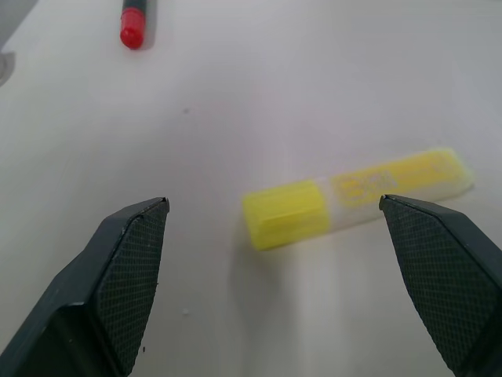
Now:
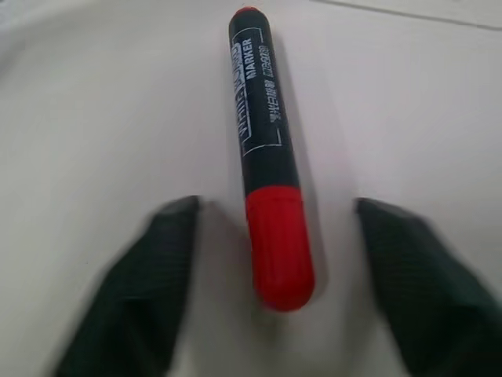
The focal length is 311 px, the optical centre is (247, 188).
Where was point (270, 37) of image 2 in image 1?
out of view
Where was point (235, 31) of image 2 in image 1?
out of view
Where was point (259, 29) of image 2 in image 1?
out of view
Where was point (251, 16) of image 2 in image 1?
out of view
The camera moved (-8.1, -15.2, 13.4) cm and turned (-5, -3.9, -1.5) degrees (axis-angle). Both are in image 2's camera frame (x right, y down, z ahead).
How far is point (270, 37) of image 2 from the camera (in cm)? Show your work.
Same point in image 1: out of view, so can't triangulate
Depth ≈ 12.7 cm
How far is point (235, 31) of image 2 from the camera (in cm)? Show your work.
Same point in image 1: out of view, so can't triangulate
Depth ≈ 12.7 cm
